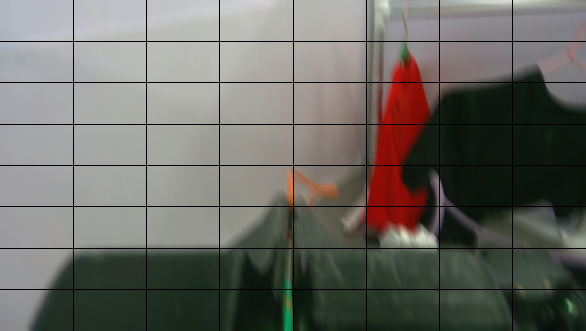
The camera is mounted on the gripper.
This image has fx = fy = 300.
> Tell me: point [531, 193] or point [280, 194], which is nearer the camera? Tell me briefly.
Closer: point [531, 193]
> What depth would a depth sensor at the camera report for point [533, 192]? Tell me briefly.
About 27.4 in.
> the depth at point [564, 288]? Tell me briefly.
10.4 in, roughly.
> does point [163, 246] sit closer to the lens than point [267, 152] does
yes
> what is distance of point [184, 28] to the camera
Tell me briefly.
The camera is 22.3 in from point [184, 28].
